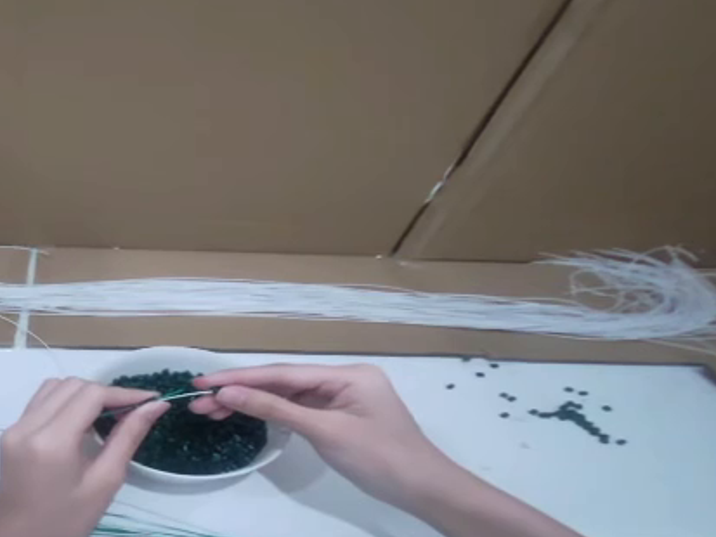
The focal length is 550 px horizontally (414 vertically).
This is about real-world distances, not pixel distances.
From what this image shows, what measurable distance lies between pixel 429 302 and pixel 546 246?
19.6cm

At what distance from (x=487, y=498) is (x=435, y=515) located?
0.073 ft

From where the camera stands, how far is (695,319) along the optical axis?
62.3cm

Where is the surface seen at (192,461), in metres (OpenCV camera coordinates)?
(-0.077, 0.136, 0.280)

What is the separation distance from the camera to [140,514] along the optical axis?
256 millimetres

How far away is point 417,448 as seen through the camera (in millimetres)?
265

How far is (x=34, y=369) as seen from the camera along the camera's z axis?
0.318 meters

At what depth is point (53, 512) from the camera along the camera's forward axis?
0.189 m

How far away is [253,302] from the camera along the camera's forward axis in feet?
1.500

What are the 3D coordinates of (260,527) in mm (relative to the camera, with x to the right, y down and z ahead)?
(-40, 179, 279)

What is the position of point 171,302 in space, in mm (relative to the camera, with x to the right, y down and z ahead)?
(-134, 31, 431)

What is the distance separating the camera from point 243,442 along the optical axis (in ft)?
0.971

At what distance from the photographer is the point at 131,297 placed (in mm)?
422

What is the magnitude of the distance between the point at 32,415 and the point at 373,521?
20.4cm

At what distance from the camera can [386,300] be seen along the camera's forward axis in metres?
0.515
